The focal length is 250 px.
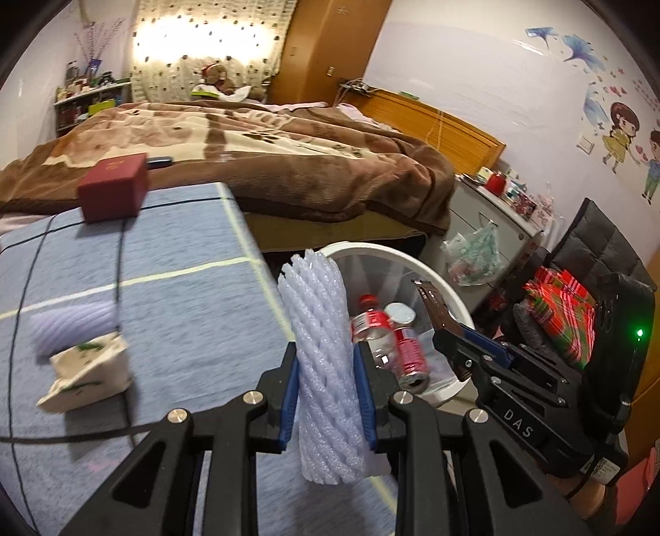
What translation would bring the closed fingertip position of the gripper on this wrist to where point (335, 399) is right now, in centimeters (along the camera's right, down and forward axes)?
(0.4, 1.1, -3.6)

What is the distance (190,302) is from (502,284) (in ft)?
3.737

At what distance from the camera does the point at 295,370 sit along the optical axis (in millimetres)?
100

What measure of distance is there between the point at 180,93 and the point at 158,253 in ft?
8.172

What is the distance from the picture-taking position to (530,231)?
2.286ft

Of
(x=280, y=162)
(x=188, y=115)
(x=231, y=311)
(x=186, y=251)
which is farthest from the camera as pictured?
(x=188, y=115)

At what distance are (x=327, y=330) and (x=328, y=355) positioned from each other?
0.042ft

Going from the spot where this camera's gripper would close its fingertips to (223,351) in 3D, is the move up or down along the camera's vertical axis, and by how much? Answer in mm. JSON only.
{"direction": "down", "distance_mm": 21}

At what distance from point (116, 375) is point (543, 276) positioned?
0.954 m

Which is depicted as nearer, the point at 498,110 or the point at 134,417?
the point at 134,417

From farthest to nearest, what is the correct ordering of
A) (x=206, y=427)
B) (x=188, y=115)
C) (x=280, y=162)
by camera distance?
(x=188, y=115) > (x=280, y=162) > (x=206, y=427)

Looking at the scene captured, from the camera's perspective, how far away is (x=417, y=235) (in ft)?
3.381

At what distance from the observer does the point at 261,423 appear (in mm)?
68

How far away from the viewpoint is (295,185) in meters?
0.621

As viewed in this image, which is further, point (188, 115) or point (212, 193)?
point (188, 115)

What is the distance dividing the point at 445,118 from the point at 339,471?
5.414 feet

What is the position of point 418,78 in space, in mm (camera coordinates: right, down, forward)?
(652, -1458, 1261)

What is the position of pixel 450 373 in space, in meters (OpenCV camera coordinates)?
(0.153, 0.109, 0.273)

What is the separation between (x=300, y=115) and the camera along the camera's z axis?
146.1 centimetres

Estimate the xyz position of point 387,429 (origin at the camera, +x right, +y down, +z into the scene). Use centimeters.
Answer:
(1.8, 4.4, 6.7)

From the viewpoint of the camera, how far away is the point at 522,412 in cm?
8.2

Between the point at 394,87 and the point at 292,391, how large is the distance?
2.115 meters

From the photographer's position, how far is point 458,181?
2.900 feet

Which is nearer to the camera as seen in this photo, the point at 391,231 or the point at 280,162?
the point at 280,162

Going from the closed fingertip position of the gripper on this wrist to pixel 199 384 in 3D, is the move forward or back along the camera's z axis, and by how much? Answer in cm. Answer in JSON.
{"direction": "forward", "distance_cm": 3.9}

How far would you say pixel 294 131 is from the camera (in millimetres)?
973

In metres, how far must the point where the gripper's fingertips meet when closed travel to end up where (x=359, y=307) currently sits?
0.259
